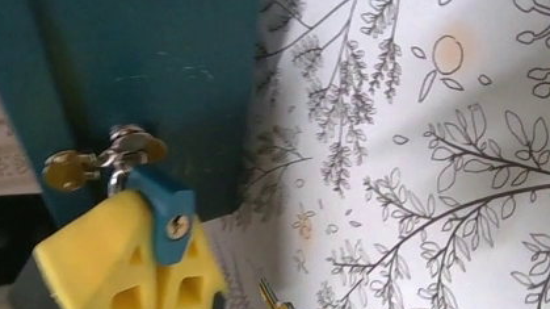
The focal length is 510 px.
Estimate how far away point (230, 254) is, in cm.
26.9
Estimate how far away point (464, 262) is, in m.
0.123
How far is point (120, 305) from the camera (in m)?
0.151
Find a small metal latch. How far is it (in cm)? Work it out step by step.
Position in the image: (67, 171)
Edge pixels: (53, 187), (159, 140)
Apparent size = √((159 − 53)² + (187 − 140)²) = 116 px
Physical size ≈ 3.6 cm
Distance from the camera = focal length × physical size ÷ apparent size = 510 × 3.6 ÷ 116 = 15.8 cm
